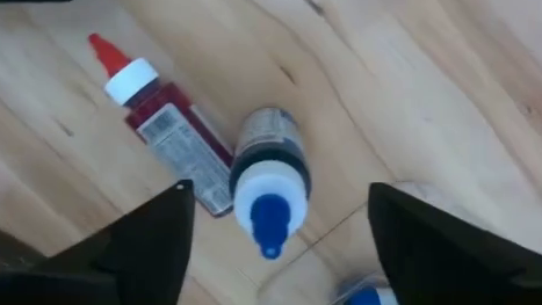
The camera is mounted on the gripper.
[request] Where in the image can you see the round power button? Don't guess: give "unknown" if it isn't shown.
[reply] unknown
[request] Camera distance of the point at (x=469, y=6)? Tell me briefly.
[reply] The point at (x=469, y=6) sits about 20.8 cm away.
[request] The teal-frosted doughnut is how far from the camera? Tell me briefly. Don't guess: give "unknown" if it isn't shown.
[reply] unknown
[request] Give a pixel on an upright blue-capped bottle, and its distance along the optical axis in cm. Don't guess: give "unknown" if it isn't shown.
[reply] (x=269, y=183), 13.9 cm
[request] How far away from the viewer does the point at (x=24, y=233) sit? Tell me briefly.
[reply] 25.4 cm.
